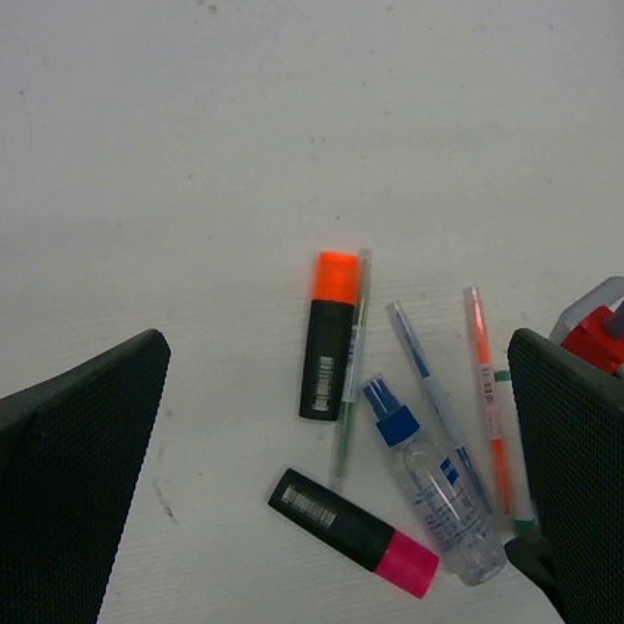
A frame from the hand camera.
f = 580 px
1. Along the gripper's forward direction, how far do the fingertips have left to the orange pen at (473, 299), in centimeters? Number only.
16
2. Checking alignment with the pink highlighter: does the arm go left or right?
right
3. Along the approach direction, how far must the gripper still advance to reach the blue pen at (401, 321), in centimeters? Number only.
15
4. Compute the distance along the gripper's forward axis from the finger tips to the pink highlighter. (in centimeters) Number only.
2
5. Tell me whether the blue pen at (401, 321) is left or right of the end effector.
right
